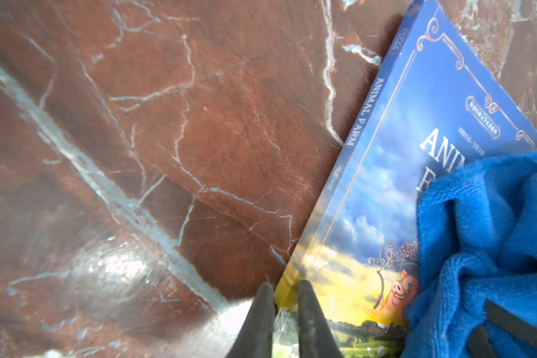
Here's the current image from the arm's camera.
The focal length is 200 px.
How far must the fingertips go to be at the bright blue cloth at (496, 232)? Measure in mm. Just the number. 132
